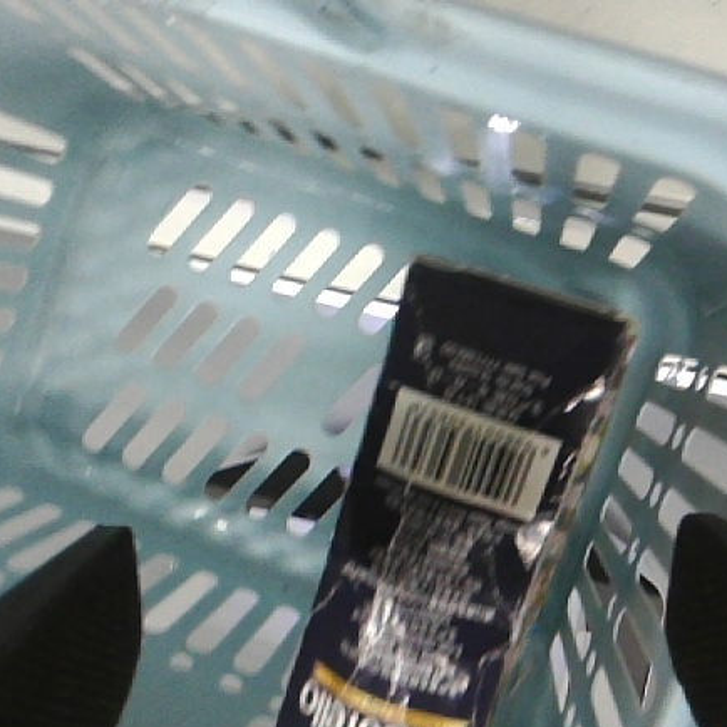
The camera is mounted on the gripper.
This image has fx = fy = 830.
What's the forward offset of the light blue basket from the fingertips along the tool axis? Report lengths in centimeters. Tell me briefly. Roughly 25 centimetres.
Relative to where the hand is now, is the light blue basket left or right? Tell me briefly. For the light blue basket, it's left.
